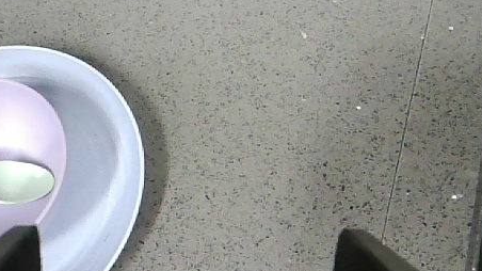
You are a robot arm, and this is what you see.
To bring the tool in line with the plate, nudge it left.
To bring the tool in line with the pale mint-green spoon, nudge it left.
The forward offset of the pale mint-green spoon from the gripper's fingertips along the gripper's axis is 23.8 centimeters.
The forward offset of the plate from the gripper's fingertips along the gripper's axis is 22.6 centimeters.
